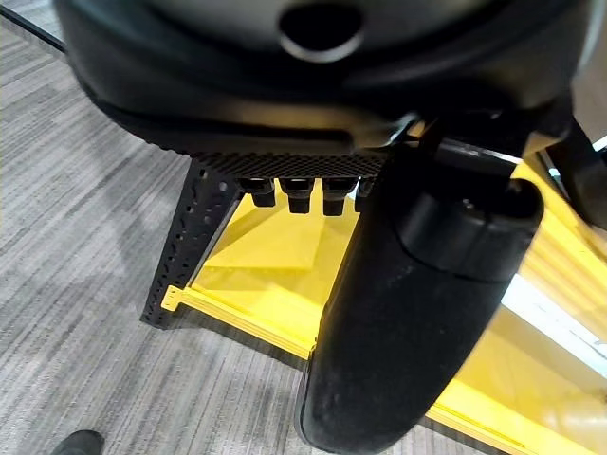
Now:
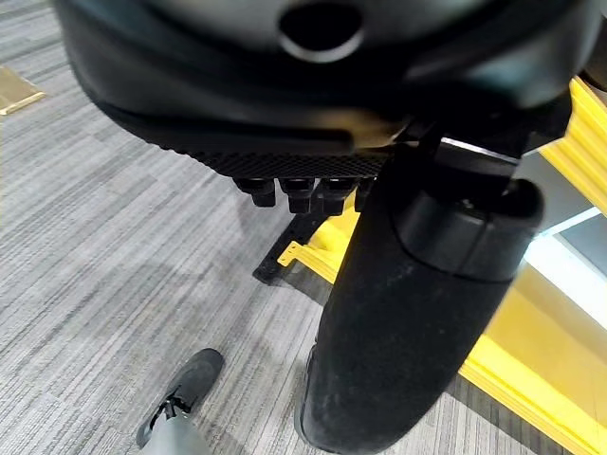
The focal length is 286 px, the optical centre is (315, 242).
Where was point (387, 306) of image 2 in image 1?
on the gripper
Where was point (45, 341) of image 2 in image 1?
out of view
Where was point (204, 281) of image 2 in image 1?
[70, 340]
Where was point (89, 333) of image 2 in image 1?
out of view
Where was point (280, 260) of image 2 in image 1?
[164, 305]
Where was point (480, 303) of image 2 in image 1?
on the gripper
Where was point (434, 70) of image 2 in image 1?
on the gripper
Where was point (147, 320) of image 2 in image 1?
out of view
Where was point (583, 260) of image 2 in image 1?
hidden
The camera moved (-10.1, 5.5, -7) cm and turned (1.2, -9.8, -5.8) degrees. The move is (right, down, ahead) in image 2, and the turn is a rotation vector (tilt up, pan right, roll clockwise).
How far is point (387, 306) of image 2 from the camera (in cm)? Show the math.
In image 1: it moves with the camera, so can't triangulate
Depth by eye ≈ 6.6 cm
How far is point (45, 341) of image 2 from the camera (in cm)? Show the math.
In image 1: out of view, so can't triangulate
Depth by eye ≈ 46.8 cm
